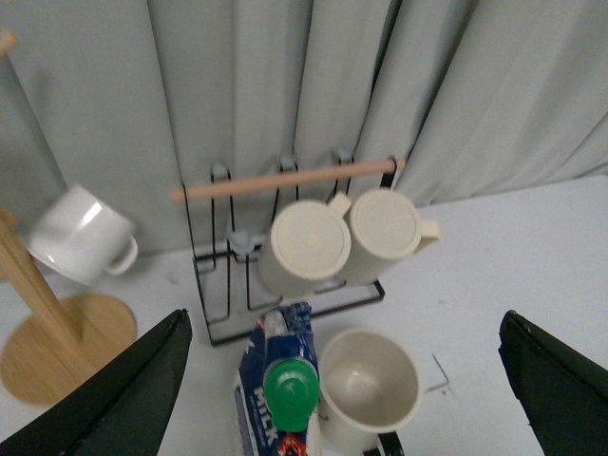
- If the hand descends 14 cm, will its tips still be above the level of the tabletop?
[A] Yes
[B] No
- [A]
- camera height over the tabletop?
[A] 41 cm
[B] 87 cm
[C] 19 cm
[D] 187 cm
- [A]
